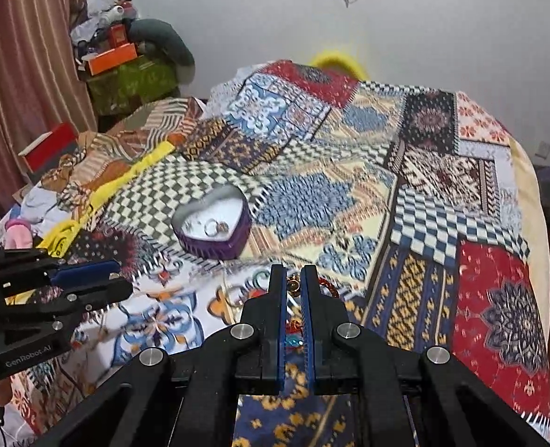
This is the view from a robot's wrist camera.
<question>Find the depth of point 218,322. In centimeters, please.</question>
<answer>23.8 centimeters</answer>
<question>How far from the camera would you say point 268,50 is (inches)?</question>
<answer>52.5 inches</answer>
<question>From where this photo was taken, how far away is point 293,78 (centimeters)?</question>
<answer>67.4 centimeters</answer>
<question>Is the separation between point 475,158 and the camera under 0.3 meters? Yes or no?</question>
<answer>No</answer>
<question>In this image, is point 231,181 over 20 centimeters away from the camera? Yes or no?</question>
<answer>Yes</answer>
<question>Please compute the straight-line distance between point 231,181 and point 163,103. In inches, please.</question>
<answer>34.5 inches</answer>
